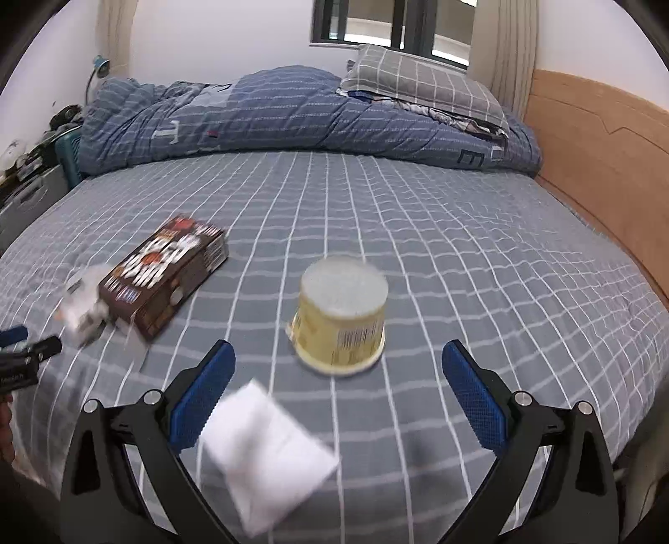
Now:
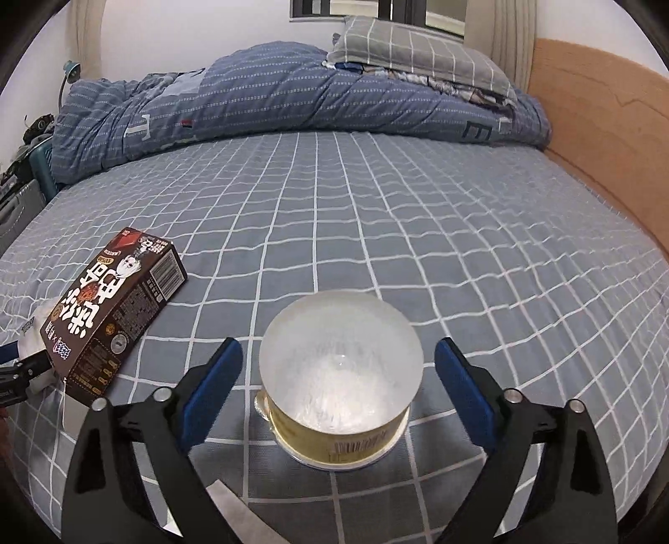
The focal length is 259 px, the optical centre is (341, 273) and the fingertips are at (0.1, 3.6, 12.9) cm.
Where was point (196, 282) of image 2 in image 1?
[235, 261]
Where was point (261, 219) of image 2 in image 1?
[285, 222]
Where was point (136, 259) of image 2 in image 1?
[195, 237]
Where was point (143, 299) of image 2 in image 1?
[199, 266]
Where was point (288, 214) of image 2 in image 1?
[305, 220]
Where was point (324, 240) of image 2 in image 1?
[332, 239]
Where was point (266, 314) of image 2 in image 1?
[291, 284]
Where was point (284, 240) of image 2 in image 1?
[303, 237]
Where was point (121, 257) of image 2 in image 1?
[180, 235]
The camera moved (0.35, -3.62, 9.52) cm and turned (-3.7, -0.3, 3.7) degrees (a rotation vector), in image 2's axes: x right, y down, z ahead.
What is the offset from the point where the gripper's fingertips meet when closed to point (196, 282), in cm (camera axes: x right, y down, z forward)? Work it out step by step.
Match in image 1: (235, 261)
Lens distortion: too large to triangulate
Depth: about 21.7 cm
Right of the camera: about -13.6 cm
Down from the camera: about 0.9 cm
Offset = (right, down, depth) - fingertips = (-13.6, 0.9, 21.7) - (0.1, 3.6, 12.9) = (-13.7, -2.7, 8.8) cm
Would the fingertips close on that exact spot? no
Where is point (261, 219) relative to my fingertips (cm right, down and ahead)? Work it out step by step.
Match in image 1: (285, 222)
Lens distortion: small
With the camera's turn undone = (285, 222) rotated by (3.7, 0.3, -3.7) degrees = (282, 208)
Shift in x = 282 - 261 = 21 px
Pixels from centre = 282 - 341 = -59 px
Depth = (focal length * move right - pixels from centre * move ahead) / shift = (259 * 0.35 - (-59) * 9.52) / 21 = (90.65 - (-561.68)) / 21 = 652.33 / 21 = 31.1 cm
Right of the camera: about -10.0 cm
Down from the camera: about -6.8 cm
Offset = (right, down, depth) - fingertips = (-10.0, -6.8, 31.1) - (0.1, 3.6, 12.9) = (-10.1, -10.4, 18.2) cm
Would the fingertips close on that exact spot? no
